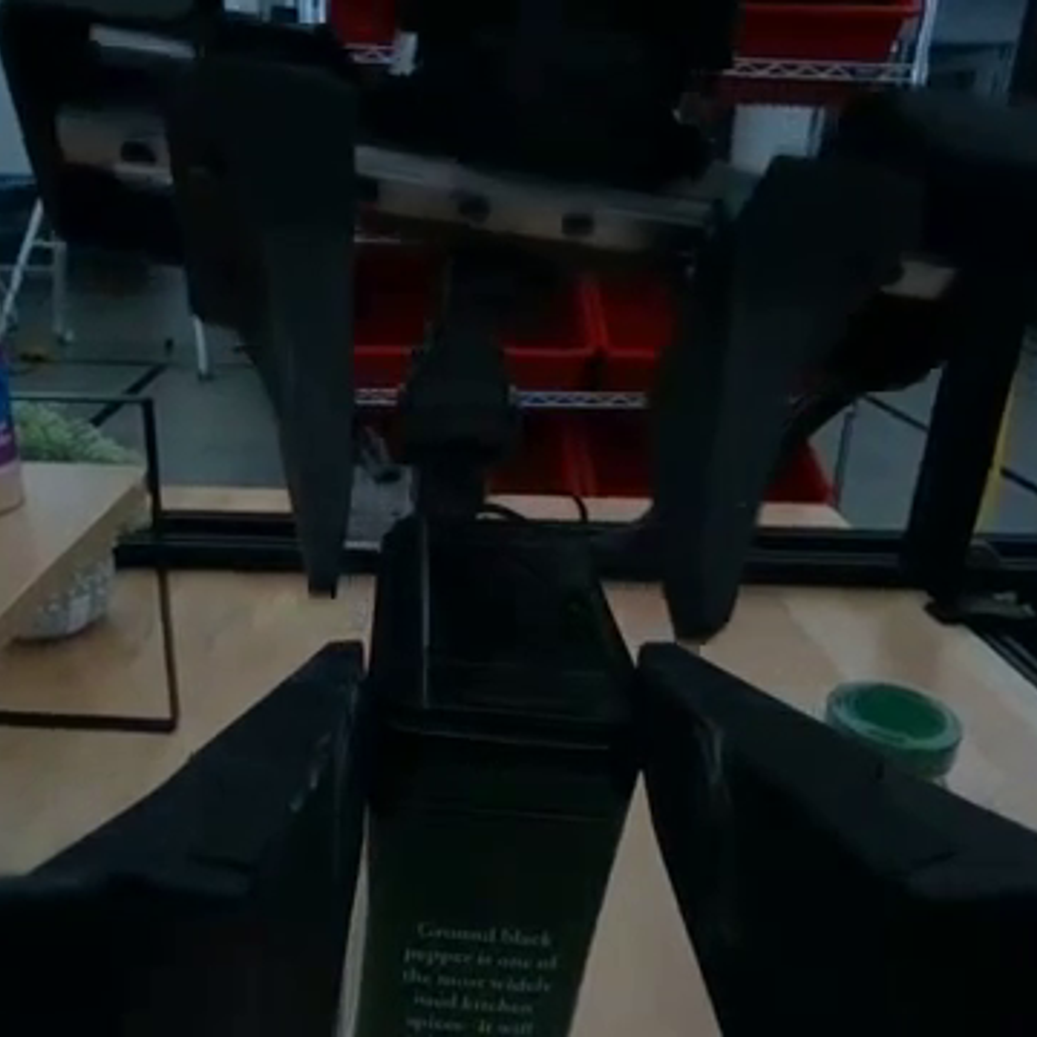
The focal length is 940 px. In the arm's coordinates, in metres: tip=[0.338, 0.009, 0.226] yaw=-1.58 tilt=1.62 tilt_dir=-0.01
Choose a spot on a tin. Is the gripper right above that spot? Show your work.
Tin: at (494, 793)
Going straight down, the gripper lands at: (515, 690)
Gap right in the picture: about -0.003 m
Gap up in the picture: about -0.015 m
Picture right, in the arm's axes = (cos(yaw), sin(yaw)) = (cos(-1.58), sin(-1.58)) = (-0.009, -1.000)
Picture up, in the arm's axes = (-sin(yaw), cos(yaw)) = (1.000, -0.009)
Move = gap right * picture right + gap up * picture up = -0.003 * (-0.009, -1.000) + (-0.015) * (1.000, -0.009) = (-0.015, 0.003) m
Goal = tip + move = (0.338, 0.009) + (-0.015, 0.003) = (0.323, 0.012) m
Length of the move = sqrt((-0.015)^2 + 0.003^2) = 0.015 m
Lined up (within 0.02 m)? 0.015 < 0.02, so yes
